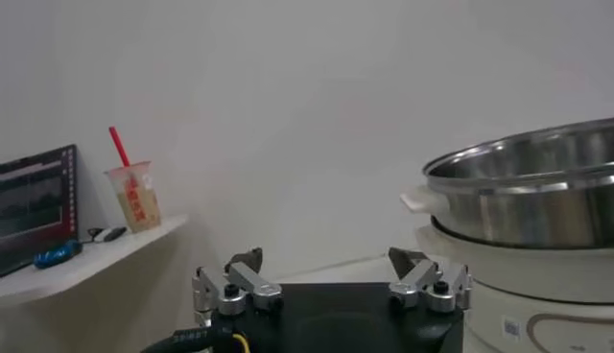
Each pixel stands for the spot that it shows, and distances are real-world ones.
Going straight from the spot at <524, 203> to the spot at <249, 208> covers 0.597 m.
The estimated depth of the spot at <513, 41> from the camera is 0.630 m.
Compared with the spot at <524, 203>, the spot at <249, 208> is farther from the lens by 0.483 m.
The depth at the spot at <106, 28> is 0.764 m.
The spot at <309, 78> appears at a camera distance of 0.707 m.
